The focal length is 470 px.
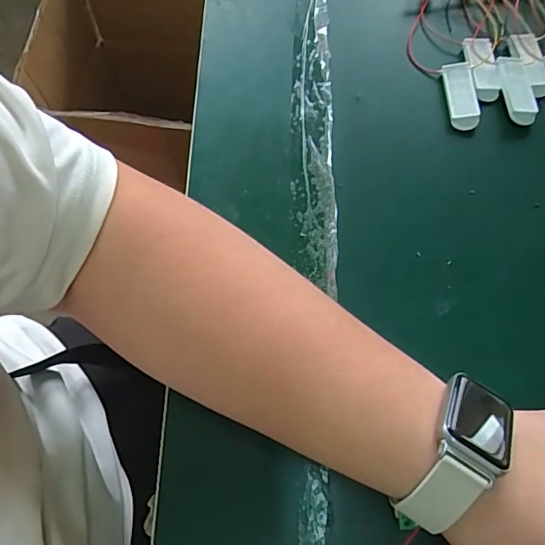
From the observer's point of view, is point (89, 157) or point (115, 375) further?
point (115, 375)

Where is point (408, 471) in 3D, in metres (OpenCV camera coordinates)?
(0.058, 0.085, 0.203)

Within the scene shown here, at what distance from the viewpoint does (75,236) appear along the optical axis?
0.750 ft

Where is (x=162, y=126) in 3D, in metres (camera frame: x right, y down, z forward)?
(-0.132, -0.175, 0.567)

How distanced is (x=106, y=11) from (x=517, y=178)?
27.73 inches

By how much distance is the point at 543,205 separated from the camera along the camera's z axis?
33.1 cm

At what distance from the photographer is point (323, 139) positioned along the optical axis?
13.84 inches

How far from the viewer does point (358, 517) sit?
0.258m

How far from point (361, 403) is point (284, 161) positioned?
0.194 metres

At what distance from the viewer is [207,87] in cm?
36.9

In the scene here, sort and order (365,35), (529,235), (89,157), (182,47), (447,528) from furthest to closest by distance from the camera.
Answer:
(182,47) > (365,35) > (529,235) > (89,157) > (447,528)

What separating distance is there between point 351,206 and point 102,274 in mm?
173

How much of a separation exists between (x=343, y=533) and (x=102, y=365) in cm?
23.5

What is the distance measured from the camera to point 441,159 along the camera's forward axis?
1.145 ft

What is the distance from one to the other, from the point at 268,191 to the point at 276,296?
0.124 meters

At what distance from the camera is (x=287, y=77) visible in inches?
14.54

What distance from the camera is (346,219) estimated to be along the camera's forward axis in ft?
1.070

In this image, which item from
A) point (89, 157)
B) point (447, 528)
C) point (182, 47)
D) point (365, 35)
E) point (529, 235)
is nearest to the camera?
point (447, 528)

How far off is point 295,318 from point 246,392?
42 millimetres

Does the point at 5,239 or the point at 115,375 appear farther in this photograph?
the point at 115,375

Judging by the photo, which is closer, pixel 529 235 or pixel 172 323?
pixel 172 323

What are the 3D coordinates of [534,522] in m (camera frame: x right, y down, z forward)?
(0.107, 0.102, 0.194)

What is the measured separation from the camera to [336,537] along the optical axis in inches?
9.95
